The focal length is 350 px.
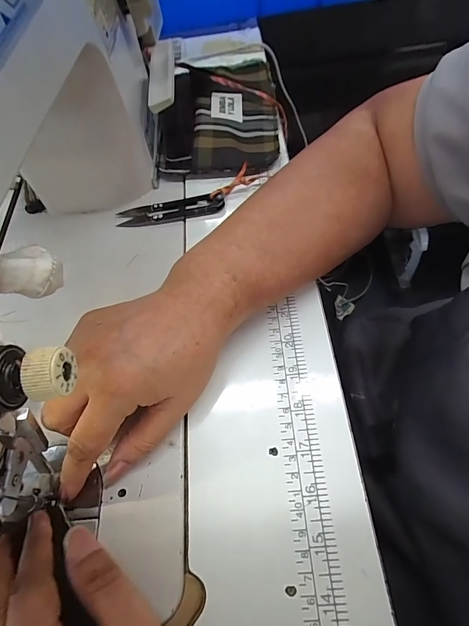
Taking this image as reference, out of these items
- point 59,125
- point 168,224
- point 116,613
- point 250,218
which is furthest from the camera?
point 168,224

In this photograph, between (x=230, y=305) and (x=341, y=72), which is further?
(x=341, y=72)

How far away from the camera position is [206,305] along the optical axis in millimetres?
224

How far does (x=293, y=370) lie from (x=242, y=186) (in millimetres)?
188

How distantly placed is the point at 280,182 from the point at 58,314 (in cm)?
21.2

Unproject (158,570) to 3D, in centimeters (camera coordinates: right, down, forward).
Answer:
(-4.3, 14.7, 20.3)

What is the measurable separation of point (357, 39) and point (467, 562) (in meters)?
0.782

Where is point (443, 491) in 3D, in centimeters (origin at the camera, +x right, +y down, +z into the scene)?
(13.3, 11.3, 22.5)

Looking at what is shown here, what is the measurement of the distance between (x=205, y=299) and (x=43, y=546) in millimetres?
164

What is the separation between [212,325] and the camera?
22.5 centimetres

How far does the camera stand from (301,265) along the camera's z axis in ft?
0.823

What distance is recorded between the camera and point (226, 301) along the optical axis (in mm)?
230

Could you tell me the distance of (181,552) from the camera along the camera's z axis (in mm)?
205

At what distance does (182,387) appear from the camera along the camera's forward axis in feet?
0.706

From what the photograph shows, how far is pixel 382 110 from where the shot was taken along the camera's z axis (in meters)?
0.279

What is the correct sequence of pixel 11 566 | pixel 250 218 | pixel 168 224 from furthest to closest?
pixel 168 224, pixel 250 218, pixel 11 566

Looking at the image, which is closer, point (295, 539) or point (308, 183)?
point (295, 539)

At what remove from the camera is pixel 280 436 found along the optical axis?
0.751 feet

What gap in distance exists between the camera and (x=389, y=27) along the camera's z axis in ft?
2.105

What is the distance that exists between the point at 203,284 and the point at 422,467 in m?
0.194

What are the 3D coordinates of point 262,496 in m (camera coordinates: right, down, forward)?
(0.017, 0.110, 0.213)

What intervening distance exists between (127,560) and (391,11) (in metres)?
0.837

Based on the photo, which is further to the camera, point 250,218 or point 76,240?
point 76,240
